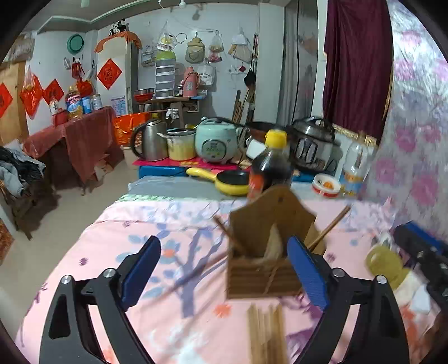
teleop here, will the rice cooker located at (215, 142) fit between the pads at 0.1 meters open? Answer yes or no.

no

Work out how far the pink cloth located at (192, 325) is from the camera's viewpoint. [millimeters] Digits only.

214

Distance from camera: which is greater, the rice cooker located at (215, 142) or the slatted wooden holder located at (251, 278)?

rice cooker

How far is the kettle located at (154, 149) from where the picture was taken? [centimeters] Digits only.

85.9

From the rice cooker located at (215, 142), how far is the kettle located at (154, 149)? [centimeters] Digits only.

34.6

